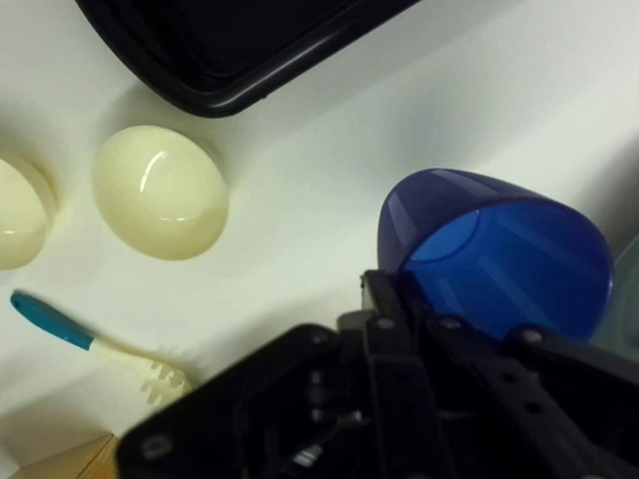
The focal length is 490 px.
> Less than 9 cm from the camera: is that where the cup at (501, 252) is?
No
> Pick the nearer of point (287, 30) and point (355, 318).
Point (355, 318)
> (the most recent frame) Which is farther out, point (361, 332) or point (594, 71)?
Point (594, 71)
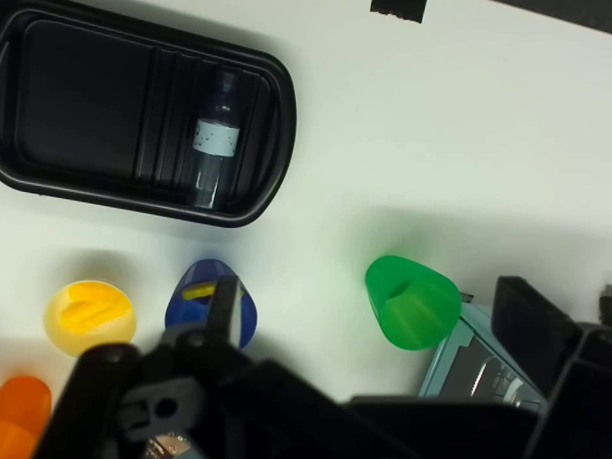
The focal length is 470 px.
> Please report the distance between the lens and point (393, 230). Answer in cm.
About 48.7 cm
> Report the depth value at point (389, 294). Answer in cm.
About 44.1 cm
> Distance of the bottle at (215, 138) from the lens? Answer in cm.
About 38.5 cm
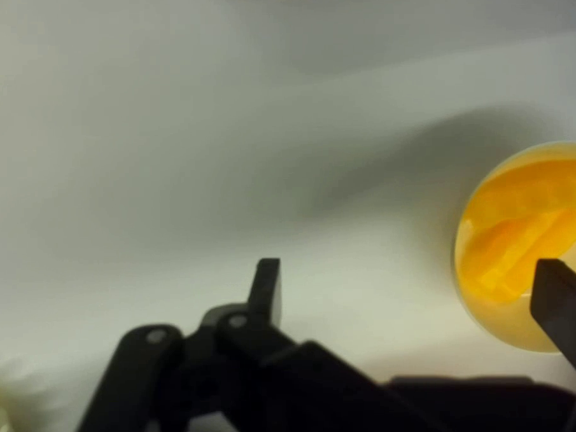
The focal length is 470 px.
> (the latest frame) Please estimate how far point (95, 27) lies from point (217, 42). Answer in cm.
About 4.9 cm
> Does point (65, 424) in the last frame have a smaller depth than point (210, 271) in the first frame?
Yes
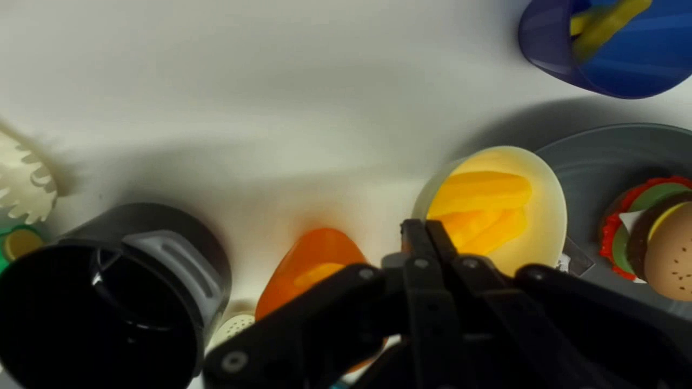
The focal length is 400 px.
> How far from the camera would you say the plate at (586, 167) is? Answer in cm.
About 28.2 cm
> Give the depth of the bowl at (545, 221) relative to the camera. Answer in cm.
About 21.7 cm
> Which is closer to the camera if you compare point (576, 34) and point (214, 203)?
Point (576, 34)
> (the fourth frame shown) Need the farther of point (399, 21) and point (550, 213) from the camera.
Point (399, 21)
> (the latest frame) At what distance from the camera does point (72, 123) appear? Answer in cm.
About 26.3 cm
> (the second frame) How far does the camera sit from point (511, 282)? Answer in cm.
About 15.4 cm
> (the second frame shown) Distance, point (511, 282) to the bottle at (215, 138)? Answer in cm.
About 28.6 cm
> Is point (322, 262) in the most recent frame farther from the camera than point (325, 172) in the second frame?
No
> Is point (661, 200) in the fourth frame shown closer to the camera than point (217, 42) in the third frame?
No
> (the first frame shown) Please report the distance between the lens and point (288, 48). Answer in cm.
About 23.5 cm
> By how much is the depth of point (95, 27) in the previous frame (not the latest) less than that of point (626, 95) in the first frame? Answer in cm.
5.5 cm
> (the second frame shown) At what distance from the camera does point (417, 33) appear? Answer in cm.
About 42.9 cm
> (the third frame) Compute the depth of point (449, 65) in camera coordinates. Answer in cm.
About 19.2 cm
